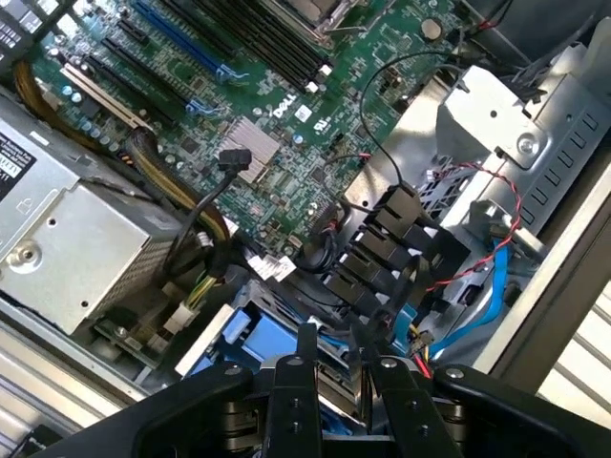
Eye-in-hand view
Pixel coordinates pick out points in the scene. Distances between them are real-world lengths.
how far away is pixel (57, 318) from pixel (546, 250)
271 millimeters.
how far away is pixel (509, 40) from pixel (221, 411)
430 millimeters.
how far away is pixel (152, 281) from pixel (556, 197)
330 millimeters.
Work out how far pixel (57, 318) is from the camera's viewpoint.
183 millimeters.
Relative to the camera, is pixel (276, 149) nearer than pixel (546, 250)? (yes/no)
No.
